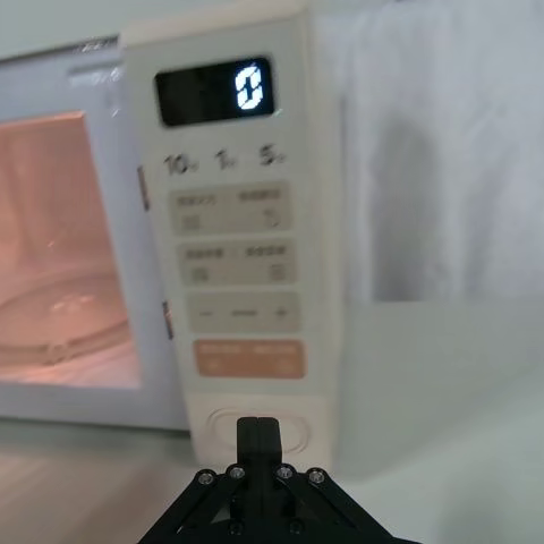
Q1. For the open-door button and the display, which is farther from the camera?
A1. I think the open-door button.

Q2. Looking at this picture, how long is the display?
A2. Around 5.0 centimeters long.

